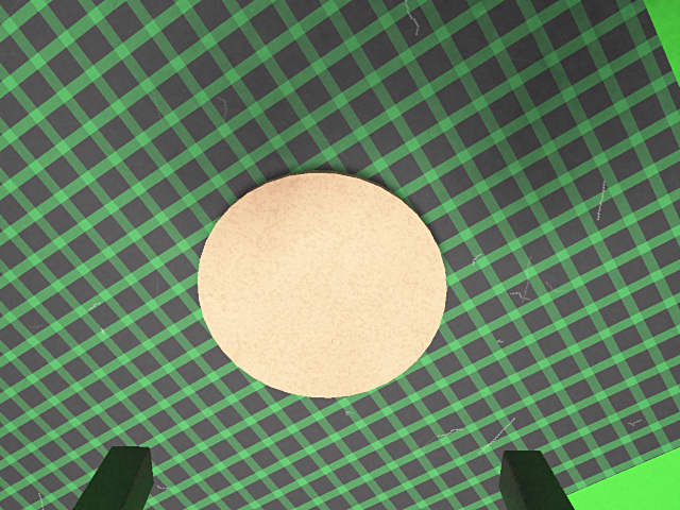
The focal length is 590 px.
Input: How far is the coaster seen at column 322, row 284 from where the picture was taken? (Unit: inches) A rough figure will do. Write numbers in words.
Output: Nine inches.
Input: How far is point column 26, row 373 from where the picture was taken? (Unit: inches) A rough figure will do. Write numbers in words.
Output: Ten inches.
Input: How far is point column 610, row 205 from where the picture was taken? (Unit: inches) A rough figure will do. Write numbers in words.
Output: Eight inches.
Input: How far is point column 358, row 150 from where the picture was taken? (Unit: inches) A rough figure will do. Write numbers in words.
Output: Eight inches.
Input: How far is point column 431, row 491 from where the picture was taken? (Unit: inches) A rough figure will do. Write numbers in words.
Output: Ten inches.
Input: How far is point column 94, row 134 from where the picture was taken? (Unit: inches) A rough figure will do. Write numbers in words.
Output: Eight inches.
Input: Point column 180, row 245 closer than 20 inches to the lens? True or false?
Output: True.
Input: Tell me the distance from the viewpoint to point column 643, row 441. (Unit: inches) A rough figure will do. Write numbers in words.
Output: Ten inches.
